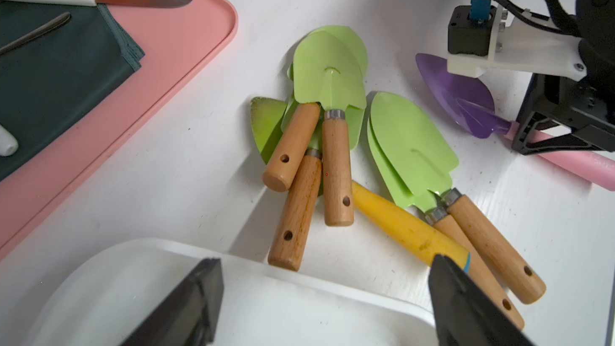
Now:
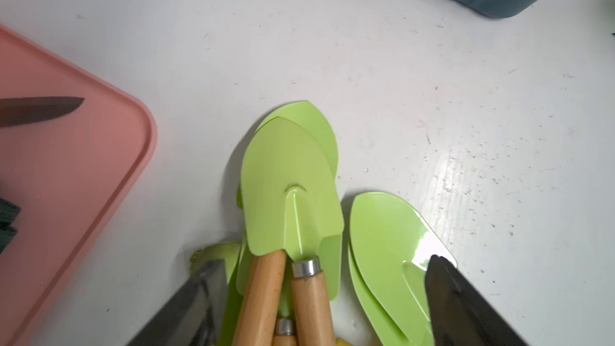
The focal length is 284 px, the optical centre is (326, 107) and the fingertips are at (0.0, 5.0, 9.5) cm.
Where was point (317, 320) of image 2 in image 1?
[339, 144]
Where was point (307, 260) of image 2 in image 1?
[336, 110]
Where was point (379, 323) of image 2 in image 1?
[389, 179]
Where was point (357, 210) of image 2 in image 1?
[378, 101]
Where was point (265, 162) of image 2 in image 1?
[311, 51]
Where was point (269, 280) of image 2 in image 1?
[307, 118]
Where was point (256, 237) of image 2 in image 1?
[300, 93]
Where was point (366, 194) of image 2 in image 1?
[386, 93]
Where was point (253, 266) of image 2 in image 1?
[296, 110]
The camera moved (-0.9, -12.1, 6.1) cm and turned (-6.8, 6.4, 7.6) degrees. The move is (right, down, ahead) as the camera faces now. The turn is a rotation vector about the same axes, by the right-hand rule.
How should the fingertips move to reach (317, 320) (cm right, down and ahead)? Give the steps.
In image 1: (339, 144)
Lens distortion: small
With the camera's turn undone = (339, 144) rotated by (6.8, -6.4, -7.6) degrees = (310, 110)
Shift in y = 110 - 320 = -210 px
Pixels from centre = 110 - 107 = 3 px
Depth = (focal length * move down - pixels from centre * move ahead) / shift = (284 * (-12.1) - 3 * 6.1) / (-210) = (-3436.4 - 18.3) / (-210) = -3454.7 / (-210) = 16.5 cm
Right of the camera: about -0.5 cm
Down from the camera: about 11.6 cm
Offset = (right, down, depth) - fingertips = (-0.5, 11.6, 16.5) - (0.0, 5.0, 9.5) = (-0.5, 6.6, 7.0) cm
Between the fingers? no
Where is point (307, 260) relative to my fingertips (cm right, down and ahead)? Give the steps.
In image 1: (336, 110)
Lens distortion: small
With the camera's turn undone = (336, 110) rotated by (6.8, -6.4, -7.6) degrees = (302, 77)
Shift in y = 77 - 260 = -183 px
Pixels from centre = 77 - 107 = -30 px
Depth = (focal length * move down - pixels from centre * move ahead) / shift = (284 * (-12.1) - (-30) * 6.1) / (-183) = (-3436.4 - (-183)) / (-183) = -3253.4 / (-183) = 17.8 cm
Right of the camera: about -1.2 cm
Down from the camera: about 9.0 cm
Offset = (right, down, depth) - fingertips = (-1.2, 9.0, 17.8) - (0.0, 5.0, 9.5) = (-1.2, 4.0, 8.3) cm
Between the fingers? no
